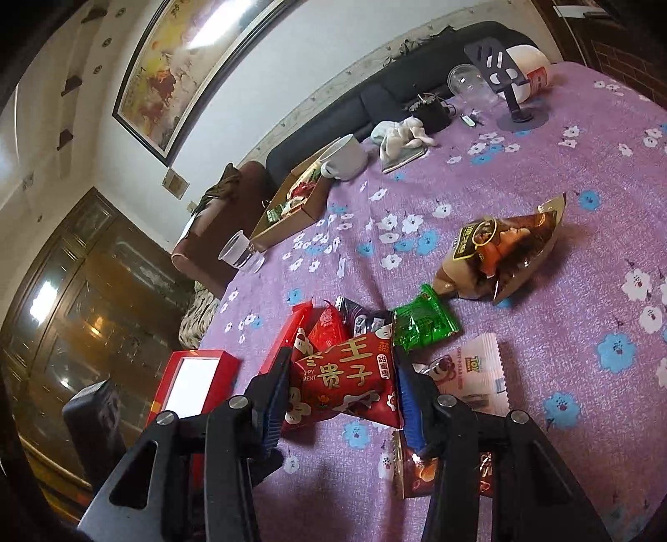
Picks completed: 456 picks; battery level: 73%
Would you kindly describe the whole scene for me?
The view is tilted and shows a room with a table covered in a purple cloth with white and blue flowers. Colourful wrapped snacks, a white mug, a cardboard box and other small items are spread across it. Behind the table are a dark sofa, a large framed picture on the wall and a brown door.
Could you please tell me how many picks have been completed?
456 picks.
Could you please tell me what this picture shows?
It shows a black gripper at a table with a purple flowered cloth, with a red snack packet between its jaws and other wrapped snacks nearby.
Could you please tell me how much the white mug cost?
I'm sorry, but I can't tell the mug's price from a photo.
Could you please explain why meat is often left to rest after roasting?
Resting helps the meat hold on to more of its juices when it is sliced.
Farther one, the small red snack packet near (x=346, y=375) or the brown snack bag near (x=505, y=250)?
The brown snack bag
